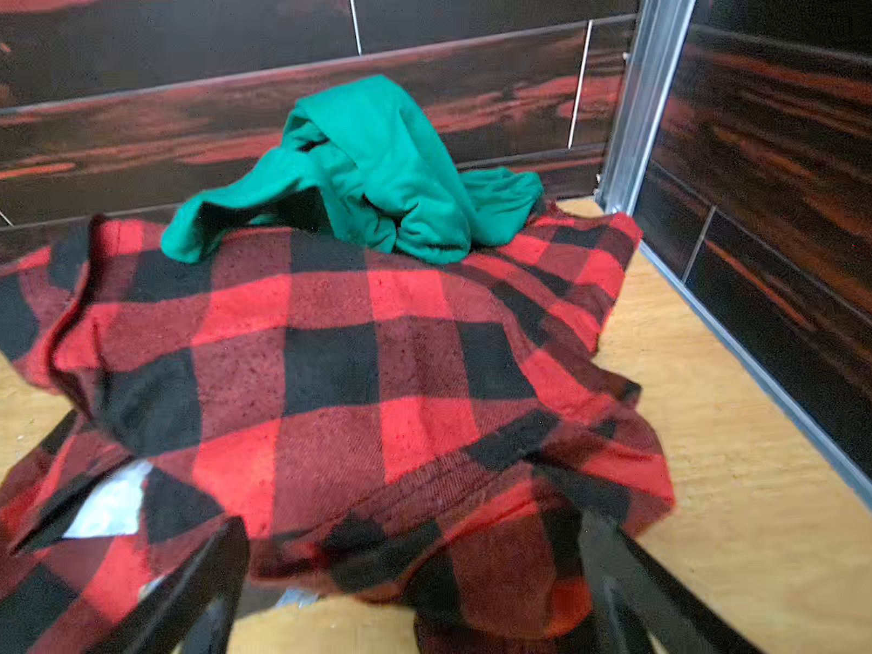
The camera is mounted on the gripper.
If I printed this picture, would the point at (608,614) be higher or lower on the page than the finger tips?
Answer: lower
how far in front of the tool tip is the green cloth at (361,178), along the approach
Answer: 0.196 metres
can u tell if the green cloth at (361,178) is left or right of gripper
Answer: left
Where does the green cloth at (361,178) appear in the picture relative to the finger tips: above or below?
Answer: above
